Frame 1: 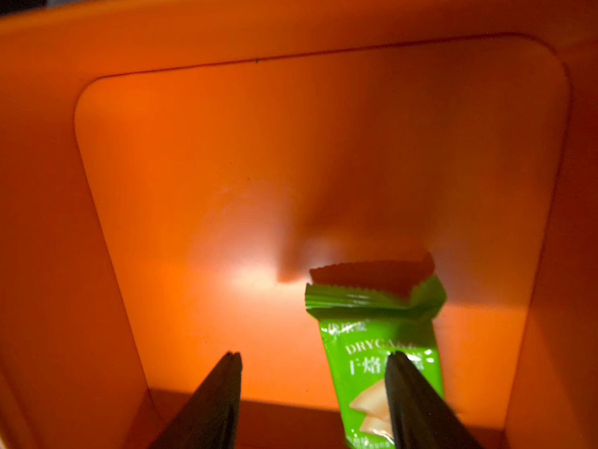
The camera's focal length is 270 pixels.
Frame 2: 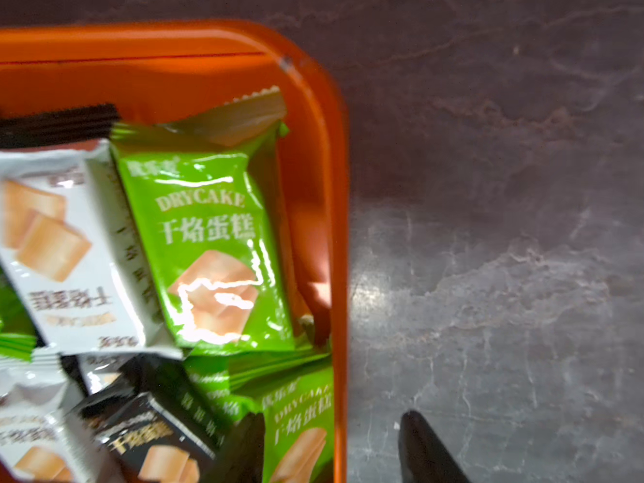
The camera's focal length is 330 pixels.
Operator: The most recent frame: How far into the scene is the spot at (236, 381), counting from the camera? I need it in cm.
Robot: approximately 11.3 centimetres
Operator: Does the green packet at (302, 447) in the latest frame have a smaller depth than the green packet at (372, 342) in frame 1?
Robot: no
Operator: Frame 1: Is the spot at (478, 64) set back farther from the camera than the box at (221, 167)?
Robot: no
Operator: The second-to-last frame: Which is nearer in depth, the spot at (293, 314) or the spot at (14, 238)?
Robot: the spot at (14, 238)
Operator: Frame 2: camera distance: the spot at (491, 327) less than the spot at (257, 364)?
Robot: no
